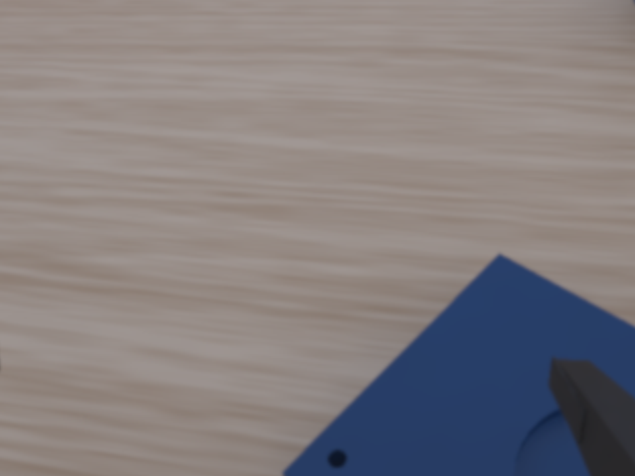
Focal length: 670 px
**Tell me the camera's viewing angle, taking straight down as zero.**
45°

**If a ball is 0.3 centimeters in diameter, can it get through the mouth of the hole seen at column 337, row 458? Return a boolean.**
true

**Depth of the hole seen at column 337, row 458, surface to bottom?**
0.4 centimeters

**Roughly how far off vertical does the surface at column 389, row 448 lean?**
90°

